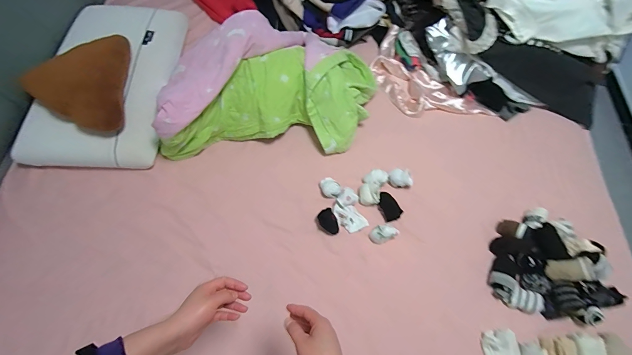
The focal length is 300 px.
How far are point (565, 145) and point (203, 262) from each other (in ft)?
4.298

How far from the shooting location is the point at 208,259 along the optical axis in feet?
2.987

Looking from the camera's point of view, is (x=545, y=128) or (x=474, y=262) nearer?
(x=474, y=262)

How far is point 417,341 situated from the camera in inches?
32.40

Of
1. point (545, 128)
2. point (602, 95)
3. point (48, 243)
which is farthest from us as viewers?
point (602, 95)

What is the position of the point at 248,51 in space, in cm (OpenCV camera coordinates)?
(-21.0, -38.8, 91.7)

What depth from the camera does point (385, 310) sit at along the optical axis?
87.7 centimetres

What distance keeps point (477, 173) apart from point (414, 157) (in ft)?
0.733

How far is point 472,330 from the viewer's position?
81.6 cm

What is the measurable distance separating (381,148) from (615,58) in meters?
0.933

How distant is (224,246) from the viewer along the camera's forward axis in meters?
0.935

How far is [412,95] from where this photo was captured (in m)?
1.125

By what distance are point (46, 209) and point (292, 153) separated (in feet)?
2.502

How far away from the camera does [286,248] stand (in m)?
0.916

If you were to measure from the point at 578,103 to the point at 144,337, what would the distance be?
1.541m

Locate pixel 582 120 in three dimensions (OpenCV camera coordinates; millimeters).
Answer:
(1031, -222, 1163)

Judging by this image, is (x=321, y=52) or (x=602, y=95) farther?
(x=602, y=95)

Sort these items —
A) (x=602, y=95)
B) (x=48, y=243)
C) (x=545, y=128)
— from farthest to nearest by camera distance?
(x=602, y=95), (x=545, y=128), (x=48, y=243)

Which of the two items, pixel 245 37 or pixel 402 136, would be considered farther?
pixel 402 136

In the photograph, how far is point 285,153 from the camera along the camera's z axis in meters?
1.051

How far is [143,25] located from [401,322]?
1348 millimetres

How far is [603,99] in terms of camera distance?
1.884m

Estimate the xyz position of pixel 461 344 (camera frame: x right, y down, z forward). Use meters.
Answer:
(0.389, 0.446, 0.803)
